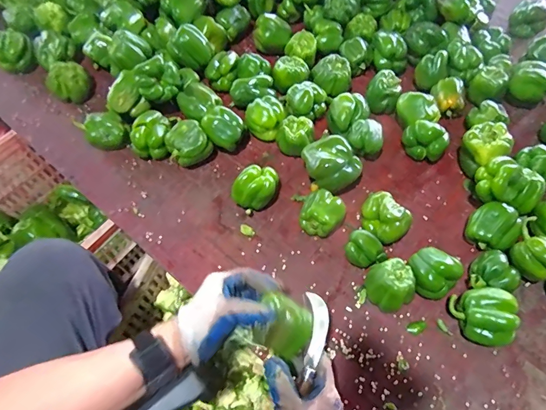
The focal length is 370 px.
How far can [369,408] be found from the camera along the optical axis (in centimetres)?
49.6

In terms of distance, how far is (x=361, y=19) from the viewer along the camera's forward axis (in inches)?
31.65

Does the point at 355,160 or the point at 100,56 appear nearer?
the point at 355,160

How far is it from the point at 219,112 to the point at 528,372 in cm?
65.9

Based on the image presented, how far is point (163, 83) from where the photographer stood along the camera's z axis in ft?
2.39

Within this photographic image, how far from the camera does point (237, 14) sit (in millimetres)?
857

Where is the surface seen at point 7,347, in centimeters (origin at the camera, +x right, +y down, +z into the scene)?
(-30.1, 16.5, 46.4)

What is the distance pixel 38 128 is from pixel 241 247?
0.48m

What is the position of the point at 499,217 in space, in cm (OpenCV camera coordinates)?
(36.4, 2.0, 54.6)

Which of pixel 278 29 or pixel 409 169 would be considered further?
pixel 278 29

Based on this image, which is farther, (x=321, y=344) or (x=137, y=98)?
(x=137, y=98)

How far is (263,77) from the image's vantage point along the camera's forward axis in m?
0.73

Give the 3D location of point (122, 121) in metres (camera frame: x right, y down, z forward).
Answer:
(-0.278, -0.156, 0.739)

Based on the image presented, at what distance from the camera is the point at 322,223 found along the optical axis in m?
0.59

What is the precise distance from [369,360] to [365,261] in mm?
148

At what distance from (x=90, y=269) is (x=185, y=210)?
193mm

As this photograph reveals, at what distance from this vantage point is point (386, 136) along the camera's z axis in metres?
0.73

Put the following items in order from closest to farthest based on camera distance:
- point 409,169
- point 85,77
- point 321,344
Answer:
1. point 321,344
2. point 409,169
3. point 85,77

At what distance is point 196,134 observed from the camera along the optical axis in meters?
0.68

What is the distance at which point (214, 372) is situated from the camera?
665 mm

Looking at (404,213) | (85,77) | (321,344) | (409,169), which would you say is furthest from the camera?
(85,77)

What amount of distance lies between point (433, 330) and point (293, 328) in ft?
0.80

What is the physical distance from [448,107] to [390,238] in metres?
0.32
